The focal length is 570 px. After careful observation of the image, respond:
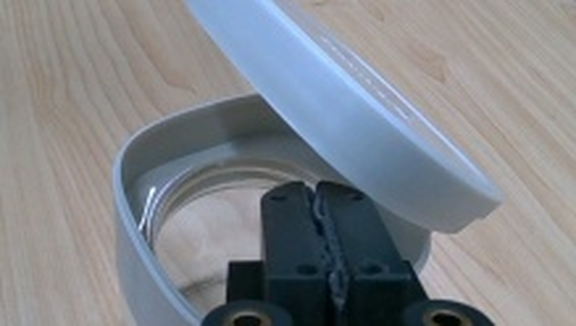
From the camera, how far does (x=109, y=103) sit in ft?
0.989

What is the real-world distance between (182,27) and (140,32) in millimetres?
27

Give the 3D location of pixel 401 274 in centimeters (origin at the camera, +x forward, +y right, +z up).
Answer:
(7.7, 1.5, -1.5)

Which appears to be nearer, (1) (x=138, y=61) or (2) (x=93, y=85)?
(2) (x=93, y=85)

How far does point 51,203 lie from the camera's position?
0.253 meters

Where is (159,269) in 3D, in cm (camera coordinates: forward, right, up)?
(11.1, -2.6, -2.1)

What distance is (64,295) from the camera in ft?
0.741

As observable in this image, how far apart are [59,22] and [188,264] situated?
181 mm

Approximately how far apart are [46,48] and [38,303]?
160 millimetres

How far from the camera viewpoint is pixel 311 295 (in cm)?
7.7

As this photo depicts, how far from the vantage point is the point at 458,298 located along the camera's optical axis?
0.265 metres

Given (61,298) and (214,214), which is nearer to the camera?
(61,298)

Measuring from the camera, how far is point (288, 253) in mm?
84

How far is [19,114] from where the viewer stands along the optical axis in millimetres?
284

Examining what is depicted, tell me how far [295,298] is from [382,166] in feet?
0.108

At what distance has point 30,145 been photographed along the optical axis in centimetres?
27.3

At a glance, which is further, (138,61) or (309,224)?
(138,61)

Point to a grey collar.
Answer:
(138, 230)
